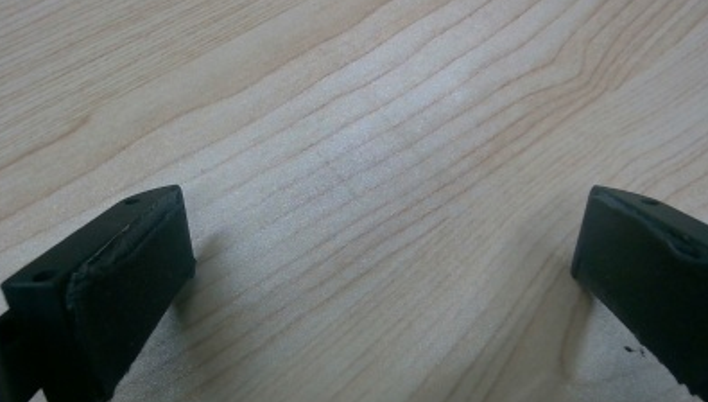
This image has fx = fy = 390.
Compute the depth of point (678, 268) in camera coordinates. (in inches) 2.4
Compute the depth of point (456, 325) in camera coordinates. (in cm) 8.8
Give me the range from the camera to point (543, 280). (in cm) 9.2
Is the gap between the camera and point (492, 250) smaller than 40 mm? Nope
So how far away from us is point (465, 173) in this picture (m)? 0.103
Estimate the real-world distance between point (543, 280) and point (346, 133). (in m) 0.062
